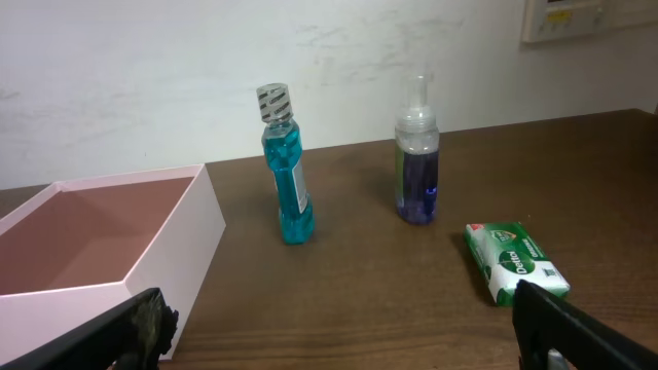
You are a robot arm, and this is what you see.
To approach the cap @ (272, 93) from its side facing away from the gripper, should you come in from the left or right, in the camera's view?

Left

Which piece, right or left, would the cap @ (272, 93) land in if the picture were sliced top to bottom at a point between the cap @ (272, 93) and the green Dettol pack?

Left

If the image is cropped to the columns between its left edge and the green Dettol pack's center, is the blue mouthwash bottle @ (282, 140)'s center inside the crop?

Yes

